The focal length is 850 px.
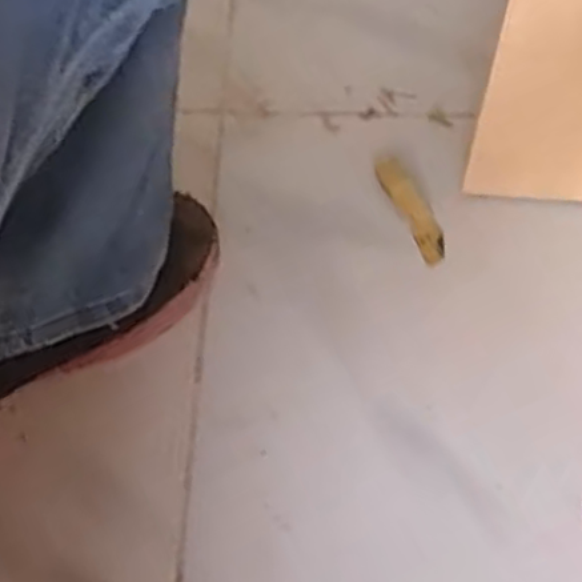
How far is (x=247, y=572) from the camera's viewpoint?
22.20 inches

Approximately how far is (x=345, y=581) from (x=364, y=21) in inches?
17.55

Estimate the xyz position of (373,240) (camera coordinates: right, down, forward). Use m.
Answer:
(0.061, -0.037, 0.620)

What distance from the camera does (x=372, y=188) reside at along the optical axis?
2.076 ft

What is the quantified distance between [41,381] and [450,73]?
0.40 m

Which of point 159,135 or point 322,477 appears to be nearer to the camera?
point 159,135

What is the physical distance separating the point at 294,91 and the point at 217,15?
0.293 feet

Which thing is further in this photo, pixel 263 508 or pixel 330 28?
pixel 330 28

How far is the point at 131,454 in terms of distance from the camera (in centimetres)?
59.3

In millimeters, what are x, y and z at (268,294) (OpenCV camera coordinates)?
(-16, 2, 616)

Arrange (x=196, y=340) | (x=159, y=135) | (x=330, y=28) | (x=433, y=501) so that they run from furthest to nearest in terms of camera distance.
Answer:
(x=330, y=28), (x=196, y=340), (x=433, y=501), (x=159, y=135)

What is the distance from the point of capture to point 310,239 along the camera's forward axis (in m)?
0.63

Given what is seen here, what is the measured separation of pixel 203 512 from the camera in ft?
1.90

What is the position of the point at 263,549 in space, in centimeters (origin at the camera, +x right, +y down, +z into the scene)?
(-1.7, 16.5, 56.7)

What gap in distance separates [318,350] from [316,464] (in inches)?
3.00

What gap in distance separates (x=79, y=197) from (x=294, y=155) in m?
0.22

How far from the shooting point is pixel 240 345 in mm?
606

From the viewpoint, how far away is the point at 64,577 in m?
0.57

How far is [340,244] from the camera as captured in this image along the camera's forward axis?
623 millimetres

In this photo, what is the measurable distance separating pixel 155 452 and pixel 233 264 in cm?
13.9

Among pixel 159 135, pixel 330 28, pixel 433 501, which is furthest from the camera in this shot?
pixel 330 28

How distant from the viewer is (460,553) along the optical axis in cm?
53.9

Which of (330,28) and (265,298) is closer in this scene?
(265,298)
